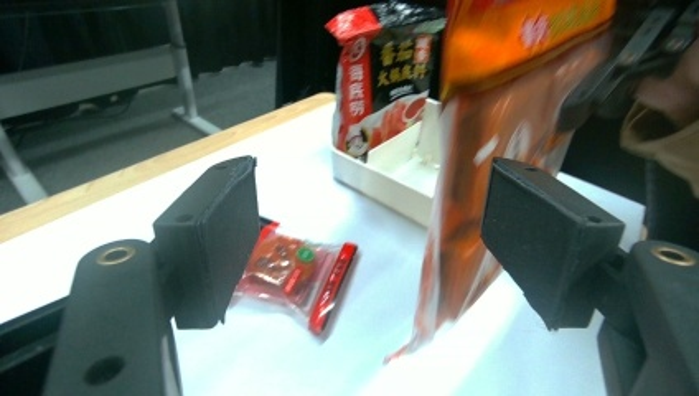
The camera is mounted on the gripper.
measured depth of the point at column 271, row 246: 34.6 cm
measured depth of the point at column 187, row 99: 178.5 cm
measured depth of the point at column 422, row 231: 41.3 cm
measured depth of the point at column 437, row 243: 17.1 cm
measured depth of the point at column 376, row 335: 30.4 cm
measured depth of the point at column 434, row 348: 29.9 cm
